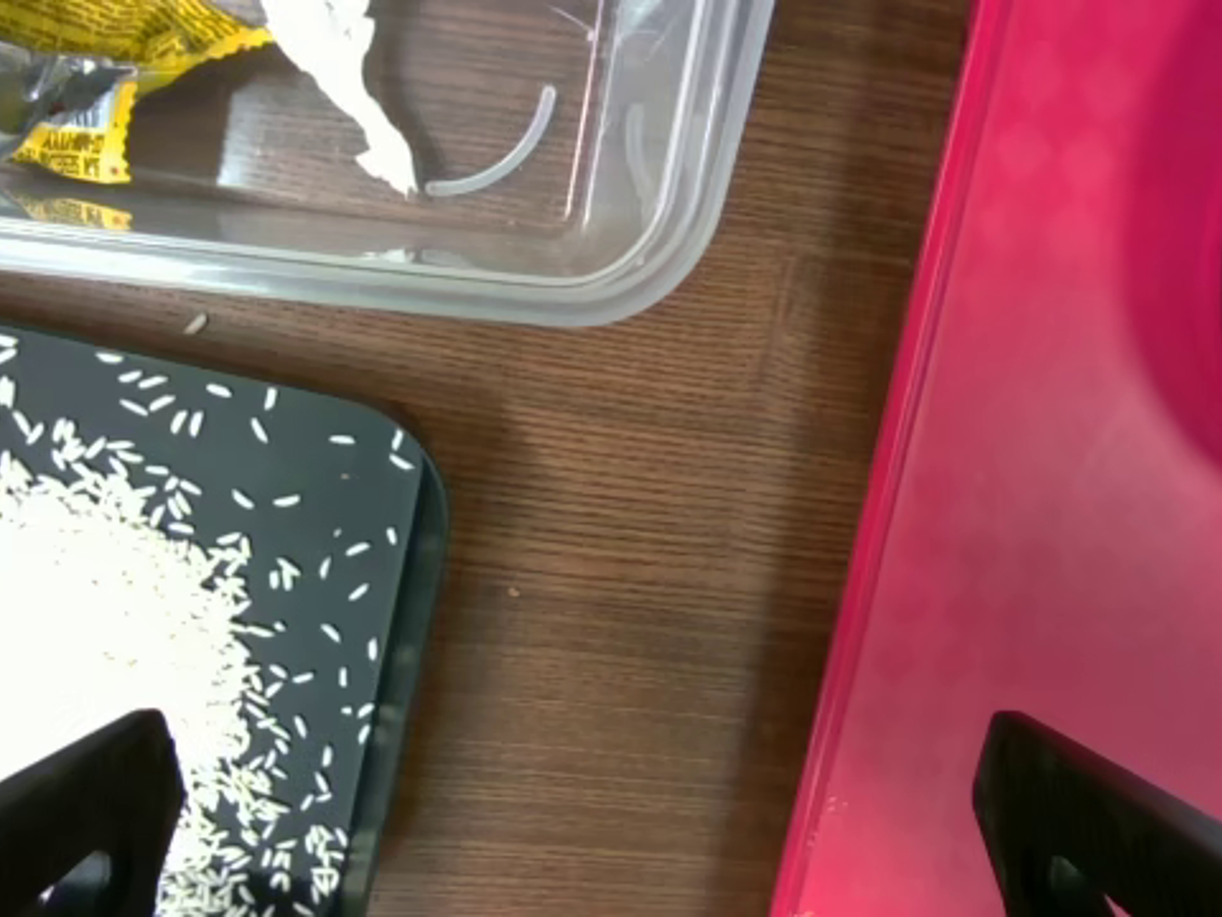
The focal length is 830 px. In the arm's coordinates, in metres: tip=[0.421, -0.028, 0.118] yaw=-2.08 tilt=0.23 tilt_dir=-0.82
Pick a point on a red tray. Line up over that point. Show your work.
Red tray: at (1118, 584)
Where the gripper would land: (547, 477)
Gap right in the picture ≈ 0.169 m
Gap up in the picture ≈ -0.035 m
Picture right, in the arm's axes = (cos(yaw), sin(yaw)) = (cos(-2.08), sin(-2.08)) = (-0.487, -0.873)
Picture up, in the arm's axes = (-sin(yaw), cos(yaw)) = (0.873, -0.487)
Move = gap right * picture right + gap up * picture up = 0.169 * (-0.487, -0.873) + (-0.035) * (0.873, -0.487) = (-0.113, -0.130) m
Goal = tip + move = (0.421, -0.028) + (-0.113, -0.130) = (0.308, -0.158) m
Distance to move = sqrt((-0.113)^2 + (-0.130)^2) = 0.172 m
Lined up before the move (within 0.02 m)? 0.172 >= 0.02, so no
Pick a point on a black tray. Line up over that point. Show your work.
Black tray: at (370, 482)
Where the gripper would land: (547, 477)
Gap right in the picture ≈ -0.046 m
Gap up in the picture ≈ 0.000 m
Picture right, in the arm's axes = (cos(yaw), sin(yaw)) = (cos(-2.08), sin(-2.08)) = (-0.487, -0.873)
Picture up, in the arm's axes = (-sin(yaw), cos(yaw)) = (0.873, -0.487)
Move = gap right * picture right + gap up * picture up = -0.046 * (-0.487, -0.873) + 0.000 * (0.873, -0.487) = (0.022, 0.040) m
Goal = tip + move = (0.421, -0.028) + (0.022, 0.040) = (0.443, 0.012) m
Distance to move = sqrt(0.022^2 + 0.040^2) = 0.046 m
Lined up before the move (within 0.02 m)? 0.046 >= 0.02, so no
